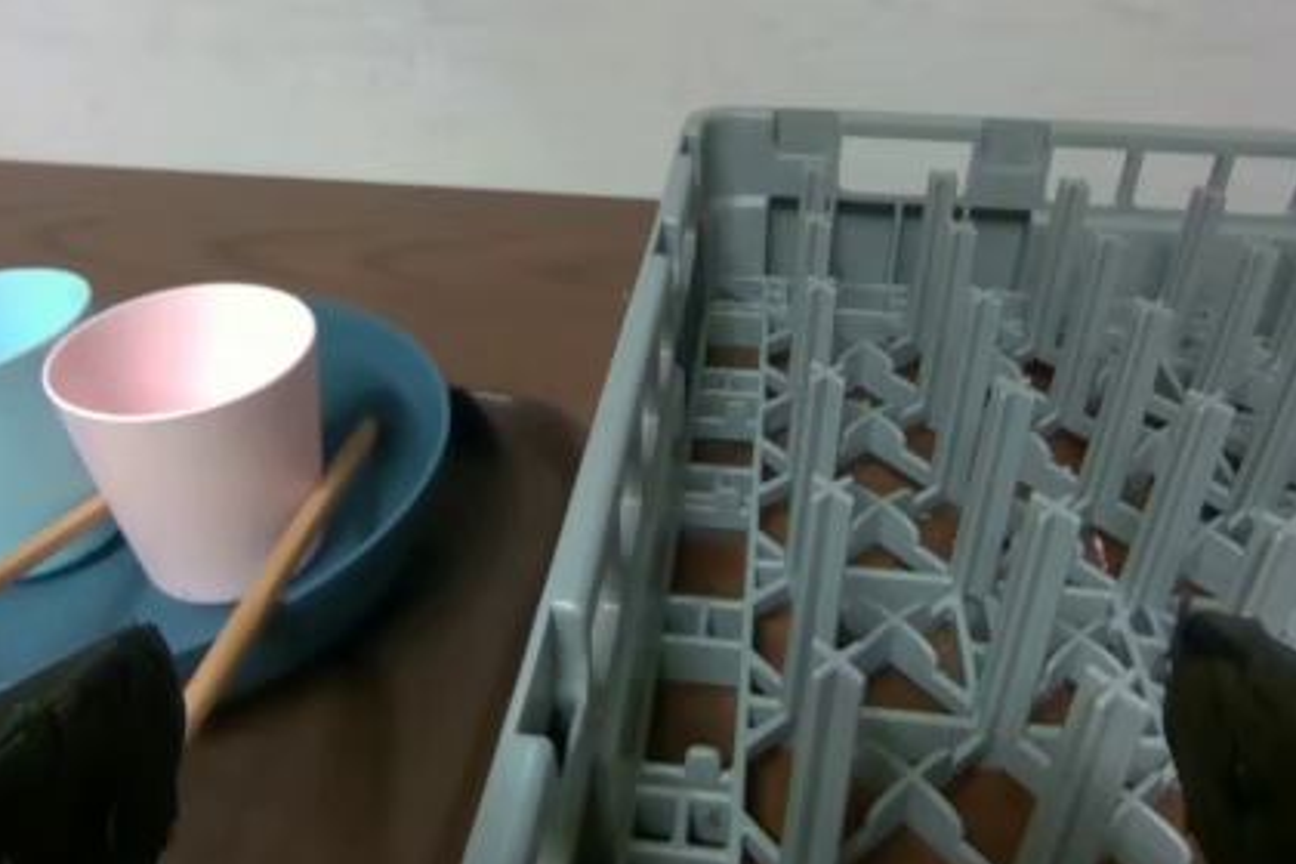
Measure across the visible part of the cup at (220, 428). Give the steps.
True size ≈ 6.8 cm
Edges: (103, 491), (315, 377)
Size in the image = sqrt((315 - 103)^2 + (491 - 377)^2) = 241 px
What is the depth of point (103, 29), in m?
0.622
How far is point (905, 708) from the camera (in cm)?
28.6
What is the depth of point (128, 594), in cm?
32.8
